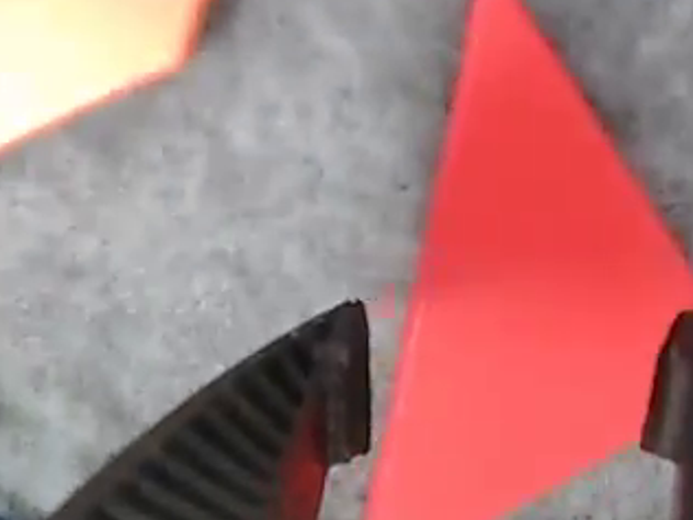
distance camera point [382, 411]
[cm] 15.1 centimeters.
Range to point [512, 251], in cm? 13.7 centimeters.
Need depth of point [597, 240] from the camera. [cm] 13.5 centimeters.
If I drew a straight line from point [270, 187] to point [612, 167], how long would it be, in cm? 4.7 centimeters.
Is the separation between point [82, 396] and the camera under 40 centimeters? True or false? True.
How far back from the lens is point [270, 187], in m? 0.139 meters.
